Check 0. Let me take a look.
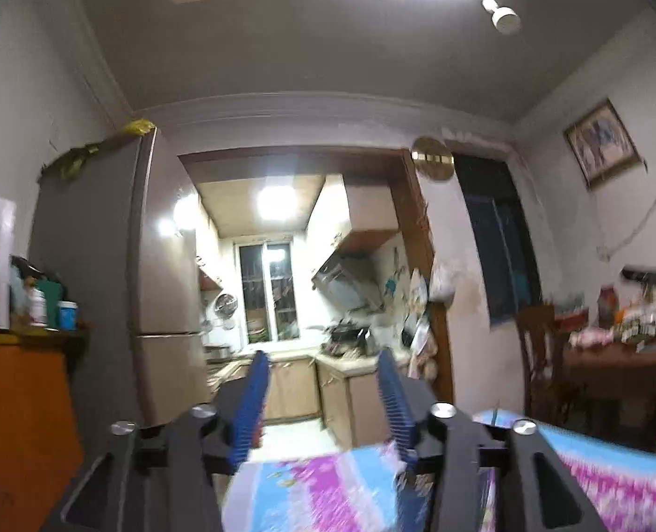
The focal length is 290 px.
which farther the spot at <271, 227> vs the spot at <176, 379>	The spot at <271, 227>.
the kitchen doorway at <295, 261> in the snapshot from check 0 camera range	385 centimeters.
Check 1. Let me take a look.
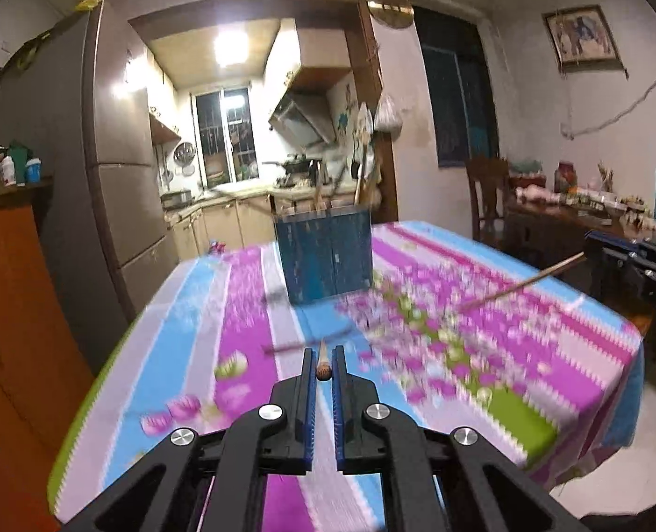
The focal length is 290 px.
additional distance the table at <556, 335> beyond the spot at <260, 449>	22 centimeters.
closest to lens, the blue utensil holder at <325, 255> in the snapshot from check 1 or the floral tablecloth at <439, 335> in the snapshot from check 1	The floral tablecloth.
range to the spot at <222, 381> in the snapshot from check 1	29 centimeters.
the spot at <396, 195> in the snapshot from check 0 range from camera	195 centimeters.
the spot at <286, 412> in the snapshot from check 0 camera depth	289 centimeters.
